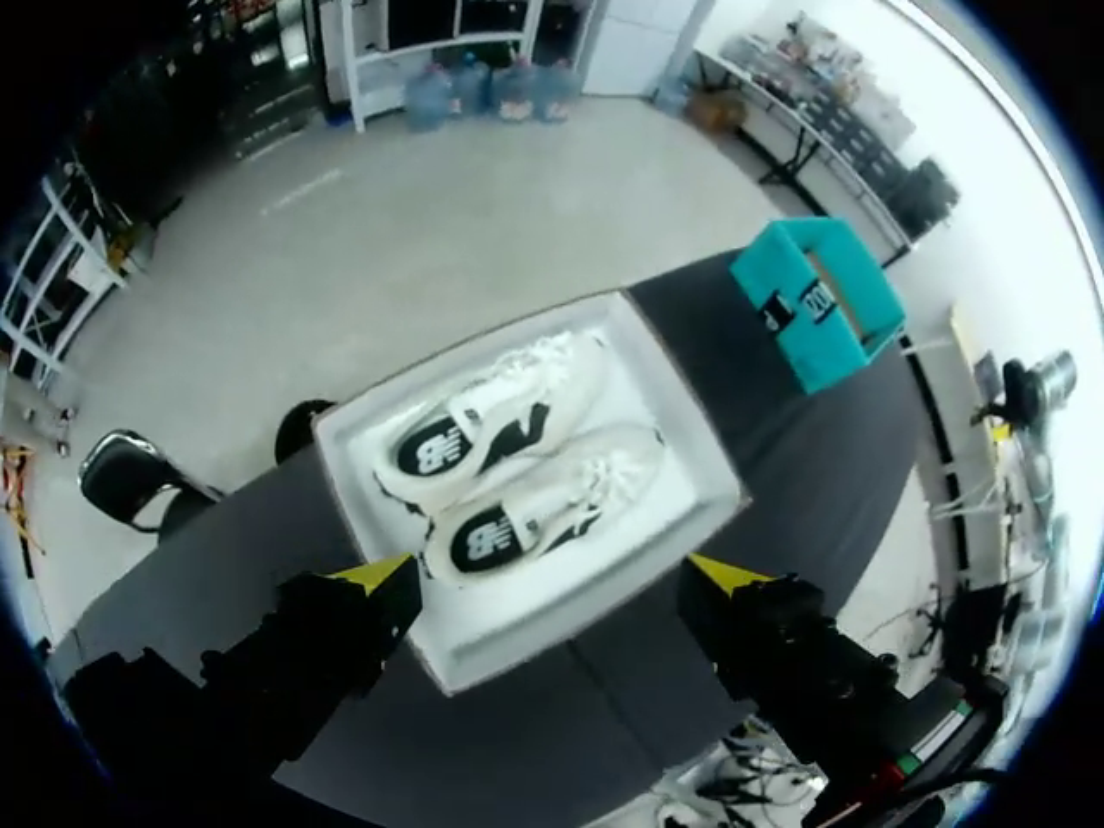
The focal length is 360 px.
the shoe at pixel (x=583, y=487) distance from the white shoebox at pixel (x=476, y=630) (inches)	8
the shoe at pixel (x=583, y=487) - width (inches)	3
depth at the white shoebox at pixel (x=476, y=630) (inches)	14
